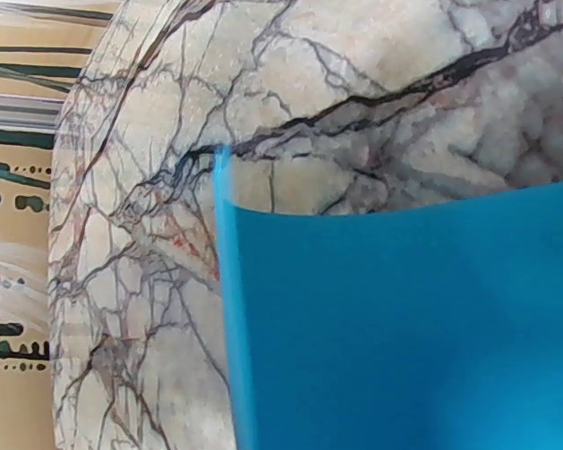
| camera depth of the spot at pixel (524, 359) | 0.124 meters |
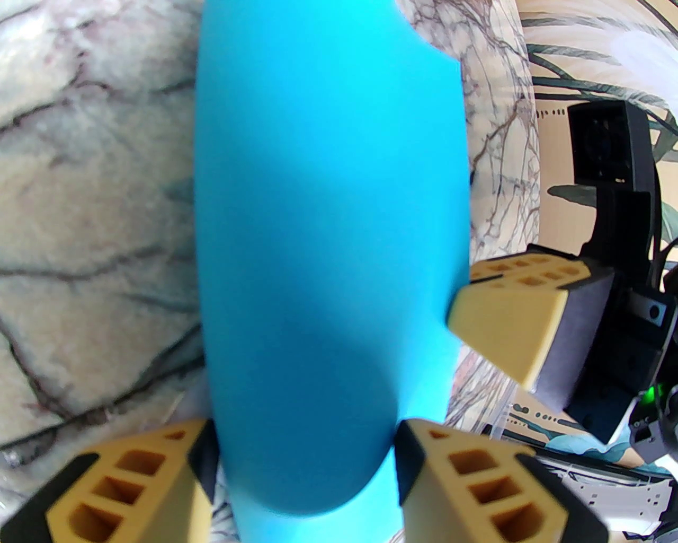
| camera depth of the spot at pixel (514, 124) | 0.275 meters |
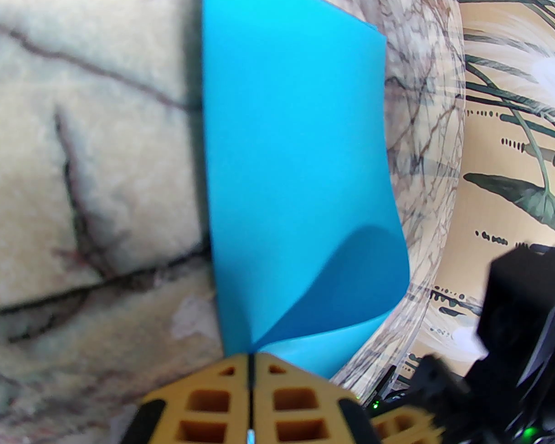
| camera depth of the spot at pixel (281, 353) | 0.102 meters |
